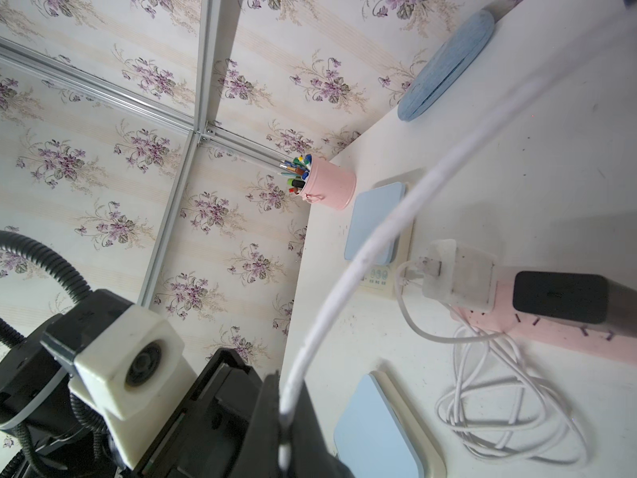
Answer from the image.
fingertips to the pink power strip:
24cm.
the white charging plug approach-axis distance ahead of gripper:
15cm.
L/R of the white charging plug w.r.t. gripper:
Right.
